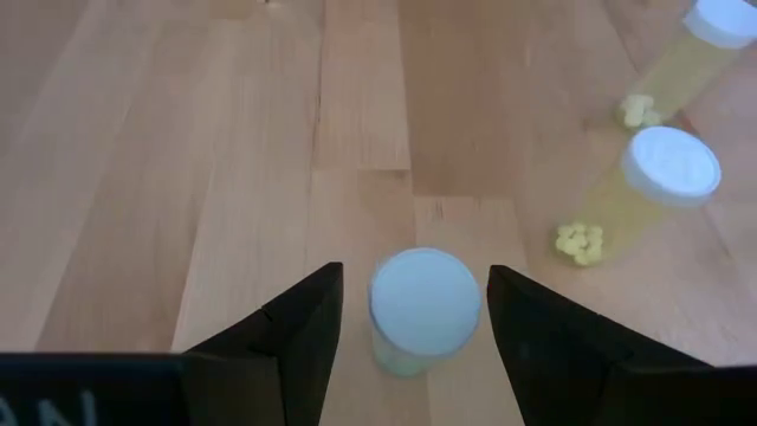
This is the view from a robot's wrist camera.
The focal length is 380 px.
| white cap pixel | x=424, y=305 |
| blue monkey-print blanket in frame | No |
